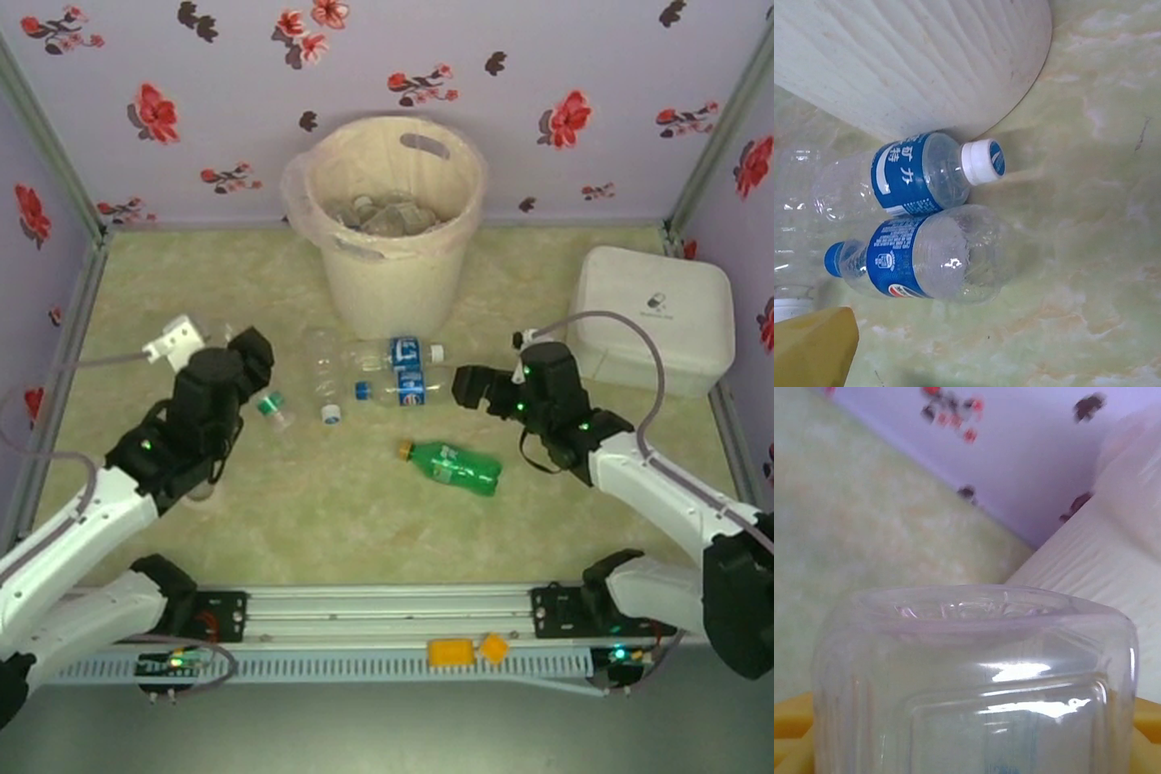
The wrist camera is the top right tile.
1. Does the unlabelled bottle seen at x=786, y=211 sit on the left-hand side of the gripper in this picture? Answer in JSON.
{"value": true}
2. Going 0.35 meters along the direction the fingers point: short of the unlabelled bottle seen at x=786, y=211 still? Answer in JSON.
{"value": false}
